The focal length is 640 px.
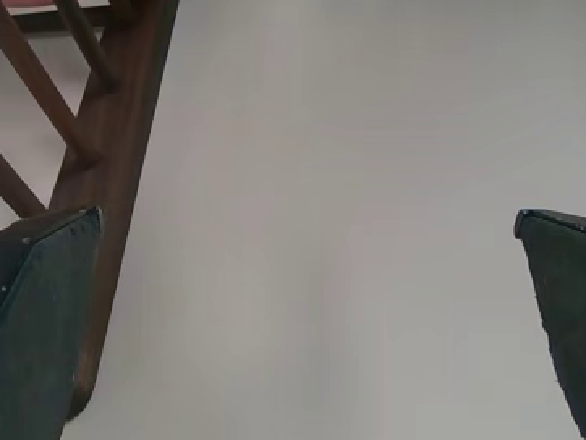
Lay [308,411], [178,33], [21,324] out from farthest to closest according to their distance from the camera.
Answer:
[178,33] > [308,411] > [21,324]

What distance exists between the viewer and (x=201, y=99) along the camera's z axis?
0.240 meters

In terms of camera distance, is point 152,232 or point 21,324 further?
point 152,232

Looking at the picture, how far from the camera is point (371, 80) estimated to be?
0.232 meters

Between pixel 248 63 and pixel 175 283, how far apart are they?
0.094 metres

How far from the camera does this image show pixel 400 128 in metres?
0.219

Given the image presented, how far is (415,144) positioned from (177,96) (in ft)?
0.304

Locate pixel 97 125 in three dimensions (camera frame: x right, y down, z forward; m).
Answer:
(-0.069, -0.034, 0.224)

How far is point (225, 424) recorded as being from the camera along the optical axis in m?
0.175

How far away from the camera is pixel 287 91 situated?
0.235m

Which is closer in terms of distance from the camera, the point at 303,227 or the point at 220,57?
the point at 303,227

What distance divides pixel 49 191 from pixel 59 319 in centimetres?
16.2

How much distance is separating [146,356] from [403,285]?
0.078 meters

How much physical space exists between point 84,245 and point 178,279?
0.106 meters

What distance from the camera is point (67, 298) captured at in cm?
8.7

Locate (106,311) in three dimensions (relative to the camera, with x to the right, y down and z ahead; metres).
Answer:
(-0.057, 0.028, 0.196)

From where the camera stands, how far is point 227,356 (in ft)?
0.608

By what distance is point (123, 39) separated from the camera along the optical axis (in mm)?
245

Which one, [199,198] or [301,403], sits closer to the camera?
[301,403]

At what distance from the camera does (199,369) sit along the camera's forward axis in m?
0.185

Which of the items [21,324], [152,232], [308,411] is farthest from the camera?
[152,232]

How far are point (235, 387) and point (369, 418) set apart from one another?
37mm

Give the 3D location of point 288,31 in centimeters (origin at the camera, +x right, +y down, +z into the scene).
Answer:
(-0.1, -7.5, 25.1)
